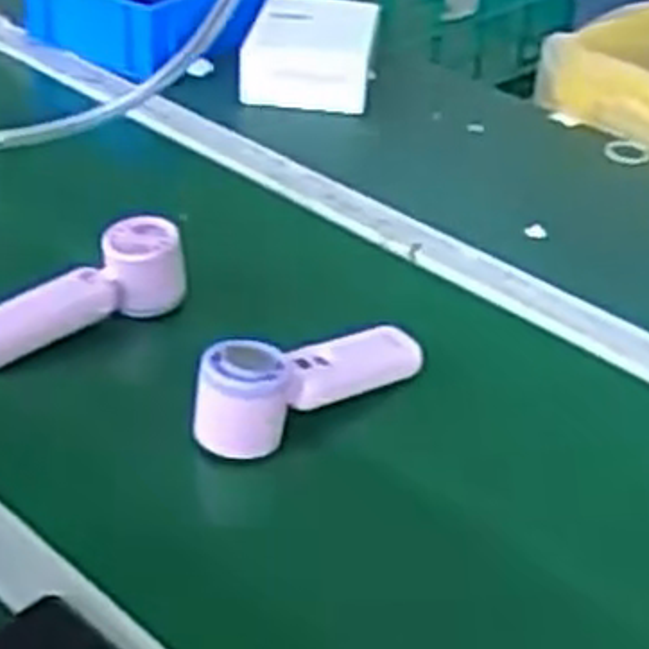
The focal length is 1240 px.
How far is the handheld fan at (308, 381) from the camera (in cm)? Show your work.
Edge pixels: (194, 391), (422, 370)
Actual size ≈ 14.8 cm
Size in the image = √((422 − 194)² + (391 − 370)²) = 229 px
Distance from the camera = focal length × actual size ÷ size in the image = 1240 × 14.8 ÷ 229 = 80.1 cm
